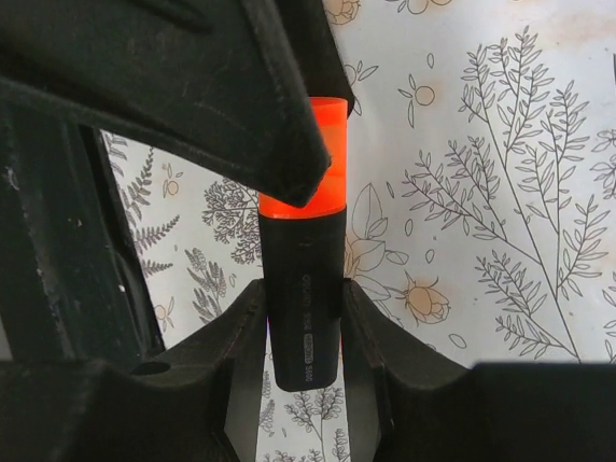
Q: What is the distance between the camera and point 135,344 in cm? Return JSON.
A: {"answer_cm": 25.8}
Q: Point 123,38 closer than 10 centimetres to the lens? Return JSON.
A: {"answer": true}
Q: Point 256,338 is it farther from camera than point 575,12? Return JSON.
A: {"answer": false}
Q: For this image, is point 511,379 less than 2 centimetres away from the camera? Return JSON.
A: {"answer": false}
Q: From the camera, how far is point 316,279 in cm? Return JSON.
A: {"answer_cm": 13.3}
